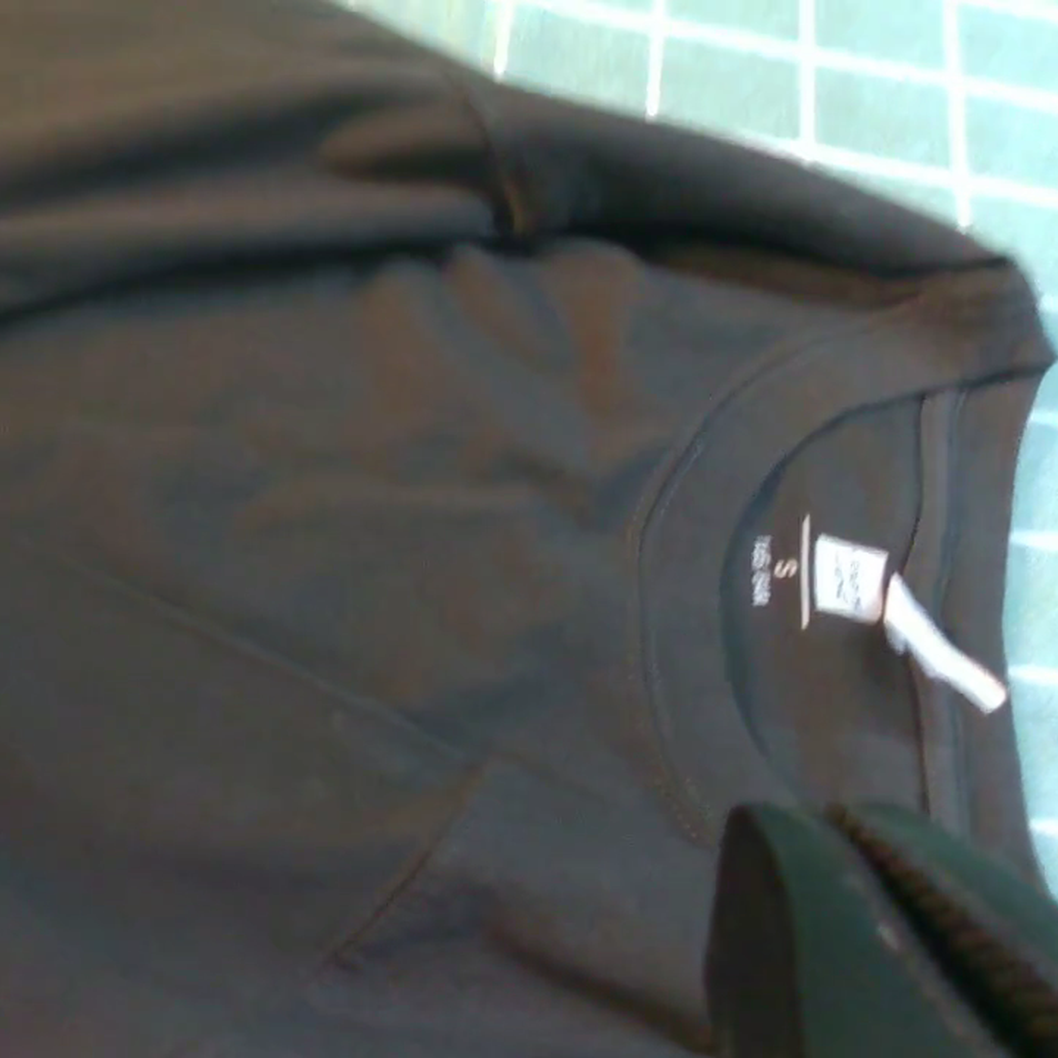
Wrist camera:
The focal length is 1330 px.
Question: What's the depth of the small white neck label in this frame? Tell me briefly.
Answer: The small white neck label appears at a camera distance of 0.353 meters.

Question: Looking at the picture, what's the actual width of the small white neck label? Tell me briefly.
Answer: The small white neck label is roughly 0.020 meters across.

